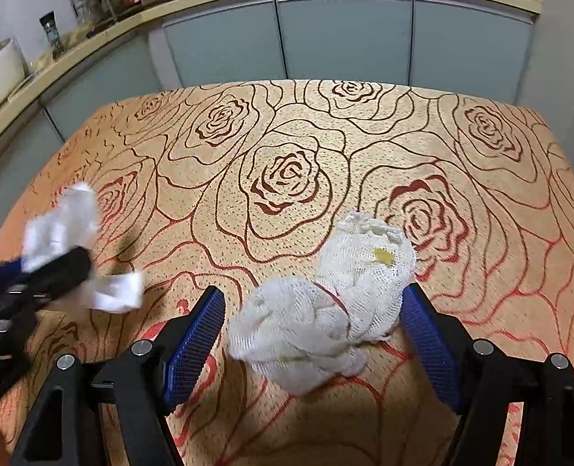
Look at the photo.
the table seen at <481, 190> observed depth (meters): 0.169
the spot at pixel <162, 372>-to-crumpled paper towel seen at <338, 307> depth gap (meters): 0.041
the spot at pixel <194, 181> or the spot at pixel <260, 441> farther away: spot at pixel <194, 181>
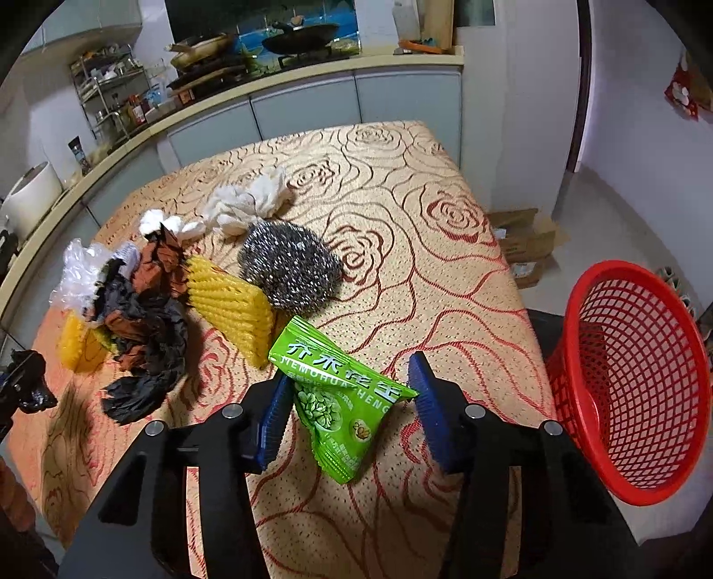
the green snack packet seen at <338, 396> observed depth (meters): 0.100
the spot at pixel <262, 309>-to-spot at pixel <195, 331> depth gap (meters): 0.044
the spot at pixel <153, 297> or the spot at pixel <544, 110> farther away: spot at pixel <544, 110>
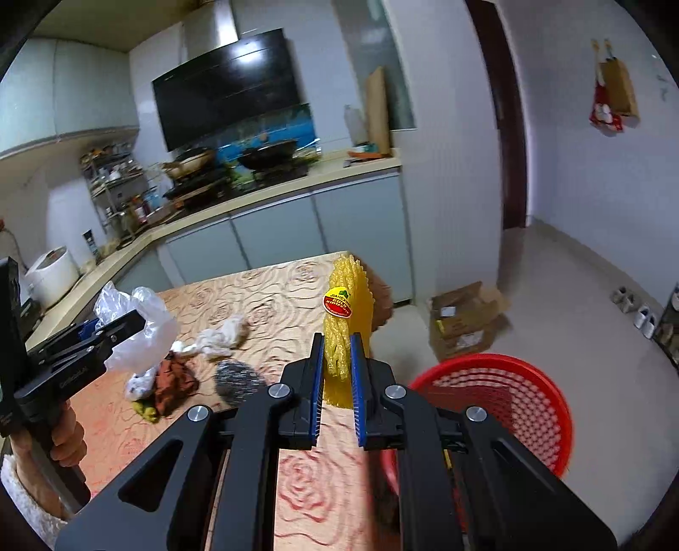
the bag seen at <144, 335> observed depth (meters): 0.168
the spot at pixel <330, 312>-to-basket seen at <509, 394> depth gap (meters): 0.130
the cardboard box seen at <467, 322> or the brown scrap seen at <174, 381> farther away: cardboard box
